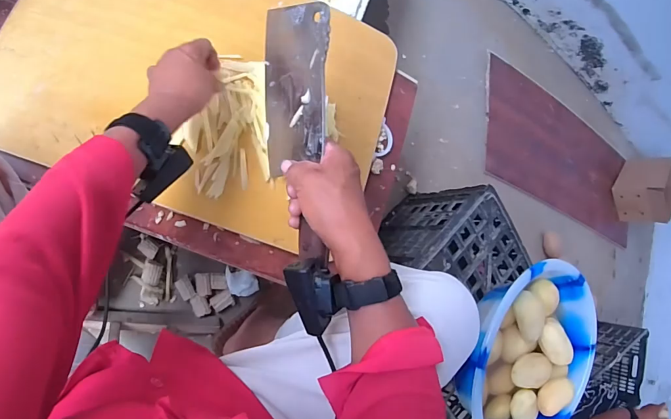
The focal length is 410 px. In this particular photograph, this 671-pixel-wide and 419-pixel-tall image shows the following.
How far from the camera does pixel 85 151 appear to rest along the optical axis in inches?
11.34

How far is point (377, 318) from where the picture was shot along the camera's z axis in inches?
13.89

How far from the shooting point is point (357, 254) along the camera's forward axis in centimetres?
34.7

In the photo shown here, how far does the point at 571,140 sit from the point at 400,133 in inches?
39.30

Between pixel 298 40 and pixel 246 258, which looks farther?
pixel 246 258

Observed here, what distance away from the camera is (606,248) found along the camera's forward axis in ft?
4.500

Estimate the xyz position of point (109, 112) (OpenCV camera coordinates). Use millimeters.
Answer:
(-306, -145, 488)

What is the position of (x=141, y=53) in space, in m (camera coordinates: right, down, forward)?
(-0.271, -0.238, 0.511)

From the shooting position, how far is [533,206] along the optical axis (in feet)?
3.798

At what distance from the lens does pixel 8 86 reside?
405 millimetres

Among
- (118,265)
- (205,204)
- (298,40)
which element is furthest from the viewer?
(118,265)

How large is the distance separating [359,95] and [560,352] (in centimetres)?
59.1

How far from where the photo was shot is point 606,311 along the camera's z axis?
4.411 feet

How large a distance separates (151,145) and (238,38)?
30.3 centimetres

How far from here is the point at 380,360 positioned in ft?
1.105

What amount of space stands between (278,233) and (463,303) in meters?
0.259

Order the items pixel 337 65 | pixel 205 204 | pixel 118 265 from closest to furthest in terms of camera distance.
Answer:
pixel 205 204 < pixel 337 65 < pixel 118 265

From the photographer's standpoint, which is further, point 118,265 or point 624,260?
point 624,260

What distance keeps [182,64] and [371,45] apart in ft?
1.104

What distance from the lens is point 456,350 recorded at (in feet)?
1.368

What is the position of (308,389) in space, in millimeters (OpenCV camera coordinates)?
(-25, 193, 405)

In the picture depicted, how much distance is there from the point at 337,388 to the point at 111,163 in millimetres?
290

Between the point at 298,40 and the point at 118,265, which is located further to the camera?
the point at 118,265
